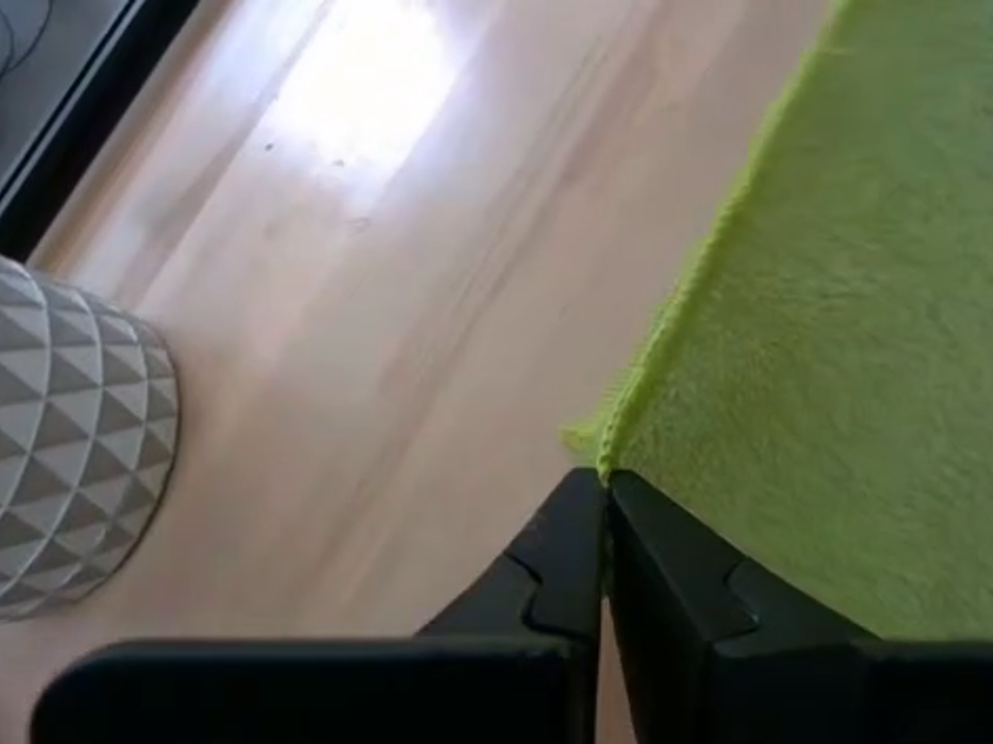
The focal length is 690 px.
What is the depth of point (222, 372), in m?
0.257
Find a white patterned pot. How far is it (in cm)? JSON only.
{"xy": [24, 380], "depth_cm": 20.6}
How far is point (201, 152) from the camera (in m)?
0.300
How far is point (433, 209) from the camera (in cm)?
24.0
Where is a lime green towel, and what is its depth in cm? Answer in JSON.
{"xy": [918, 399], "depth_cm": 16.0}
